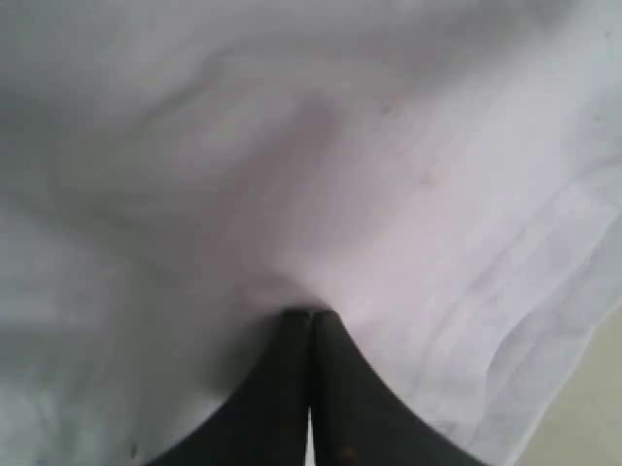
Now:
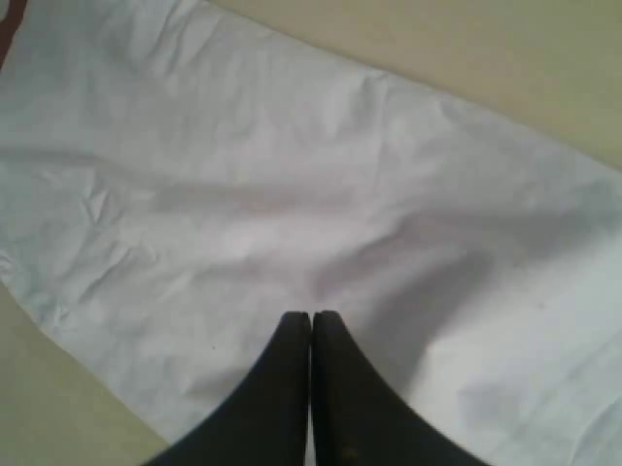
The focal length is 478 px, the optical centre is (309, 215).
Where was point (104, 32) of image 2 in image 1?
out of view
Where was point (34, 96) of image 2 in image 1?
out of view
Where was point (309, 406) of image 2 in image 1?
on the gripper
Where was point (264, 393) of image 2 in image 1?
on the gripper
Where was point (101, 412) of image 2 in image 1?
out of view
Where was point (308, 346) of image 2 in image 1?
on the gripper
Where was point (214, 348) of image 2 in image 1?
out of view
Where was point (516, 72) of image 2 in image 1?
out of view
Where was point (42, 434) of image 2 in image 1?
out of view
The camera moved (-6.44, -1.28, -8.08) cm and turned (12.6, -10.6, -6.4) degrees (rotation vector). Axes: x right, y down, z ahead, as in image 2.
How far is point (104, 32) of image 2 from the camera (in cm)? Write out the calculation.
Same point in image 1: out of view, so can't triangulate
Depth ≈ 32.1 cm
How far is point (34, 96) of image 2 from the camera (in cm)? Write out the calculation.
Same point in image 1: out of view, so can't triangulate
Depth ≈ 33.7 cm
